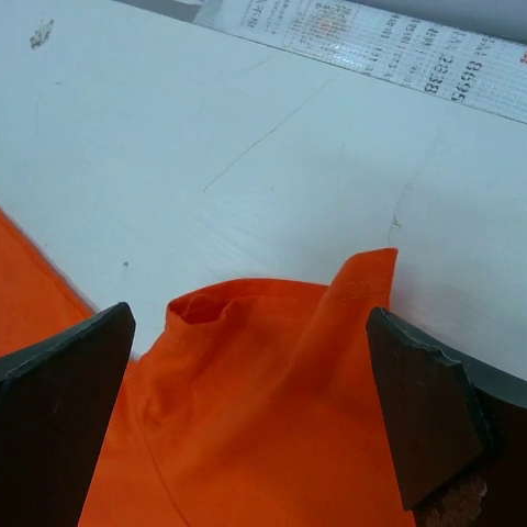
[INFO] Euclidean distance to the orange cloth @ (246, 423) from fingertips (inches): 3.2
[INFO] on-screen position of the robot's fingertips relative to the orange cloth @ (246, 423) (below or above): above
